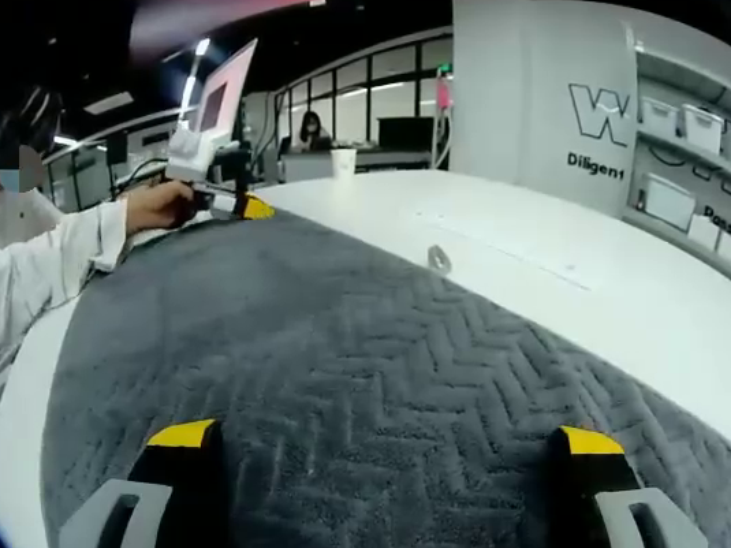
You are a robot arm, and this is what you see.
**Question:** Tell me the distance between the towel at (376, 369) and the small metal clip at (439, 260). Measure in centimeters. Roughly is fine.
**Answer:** Close to 15 centimeters.

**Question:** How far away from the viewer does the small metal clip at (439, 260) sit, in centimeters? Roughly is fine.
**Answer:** I'd say 26 centimeters.

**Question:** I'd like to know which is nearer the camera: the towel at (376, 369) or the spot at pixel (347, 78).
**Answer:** The towel at (376, 369).

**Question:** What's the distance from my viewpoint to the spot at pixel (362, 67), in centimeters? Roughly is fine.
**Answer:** The camera is 383 centimeters from the spot at pixel (362, 67).

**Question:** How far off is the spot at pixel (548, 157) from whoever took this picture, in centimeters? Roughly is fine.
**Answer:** 197 centimeters.

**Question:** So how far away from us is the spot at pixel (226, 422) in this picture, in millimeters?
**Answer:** Close to 110 millimeters.

